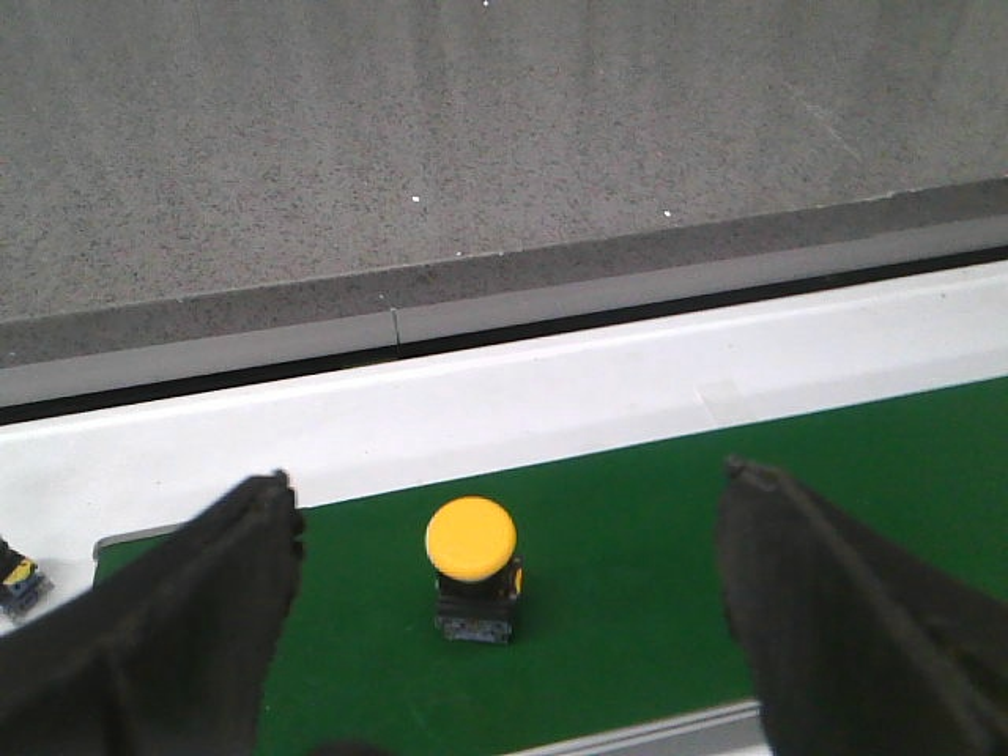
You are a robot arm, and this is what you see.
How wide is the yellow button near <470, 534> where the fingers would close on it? 3.9 centimetres
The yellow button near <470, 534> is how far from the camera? 33.5 centimetres
